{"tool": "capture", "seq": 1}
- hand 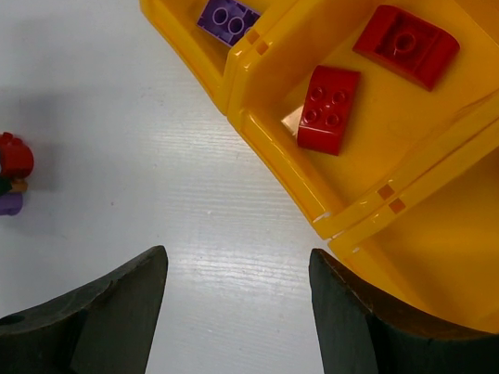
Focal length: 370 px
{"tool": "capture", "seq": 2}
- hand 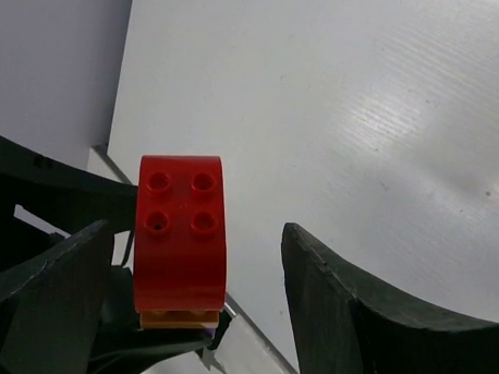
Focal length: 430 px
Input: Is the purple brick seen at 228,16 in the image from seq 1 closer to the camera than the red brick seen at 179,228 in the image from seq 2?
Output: No.
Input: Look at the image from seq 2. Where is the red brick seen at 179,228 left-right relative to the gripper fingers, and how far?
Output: Left 0.7cm.
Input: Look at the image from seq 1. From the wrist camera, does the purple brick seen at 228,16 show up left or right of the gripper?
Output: Left.
